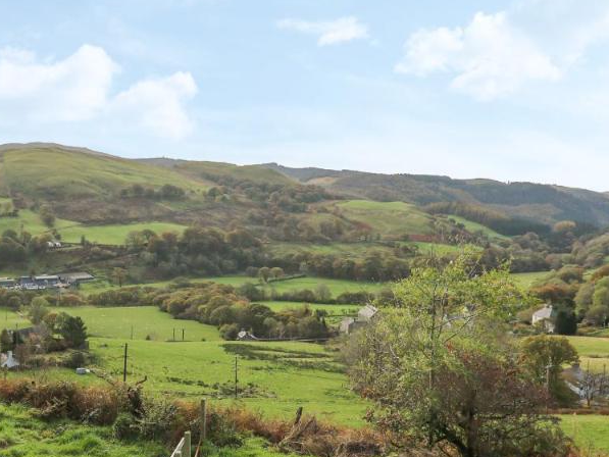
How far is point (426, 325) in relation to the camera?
17.7 meters

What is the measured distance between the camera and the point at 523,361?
17.9 meters

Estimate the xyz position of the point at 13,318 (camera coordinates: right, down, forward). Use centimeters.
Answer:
(-3201, 1008, 6659)

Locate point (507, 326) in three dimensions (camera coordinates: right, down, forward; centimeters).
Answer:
(562, 282, 1927)

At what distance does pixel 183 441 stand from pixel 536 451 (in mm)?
9069

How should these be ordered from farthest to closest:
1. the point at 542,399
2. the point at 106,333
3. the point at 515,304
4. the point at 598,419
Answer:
the point at 106,333 → the point at 598,419 → the point at 515,304 → the point at 542,399

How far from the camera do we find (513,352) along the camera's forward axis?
1795 centimetres

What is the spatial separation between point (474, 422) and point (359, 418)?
19879mm

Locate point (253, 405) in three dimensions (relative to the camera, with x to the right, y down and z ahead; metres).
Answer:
(-2.90, 9.63, 34.69)

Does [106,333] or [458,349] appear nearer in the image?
[458,349]

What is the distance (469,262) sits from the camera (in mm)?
19846

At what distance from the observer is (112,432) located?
15278 millimetres

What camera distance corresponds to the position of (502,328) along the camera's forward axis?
60.8 ft

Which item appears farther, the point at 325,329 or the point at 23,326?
the point at 325,329

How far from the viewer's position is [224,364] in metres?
51.3

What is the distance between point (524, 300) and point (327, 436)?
708 centimetres

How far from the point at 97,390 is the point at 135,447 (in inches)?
98.3

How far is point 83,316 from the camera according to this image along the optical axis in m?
74.6

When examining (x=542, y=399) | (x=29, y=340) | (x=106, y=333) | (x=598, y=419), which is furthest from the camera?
(x=106, y=333)

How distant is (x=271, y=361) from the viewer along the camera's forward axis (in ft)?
186

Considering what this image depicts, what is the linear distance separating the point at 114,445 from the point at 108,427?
899mm

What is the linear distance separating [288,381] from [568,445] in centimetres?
3353

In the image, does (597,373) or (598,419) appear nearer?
(598,419)
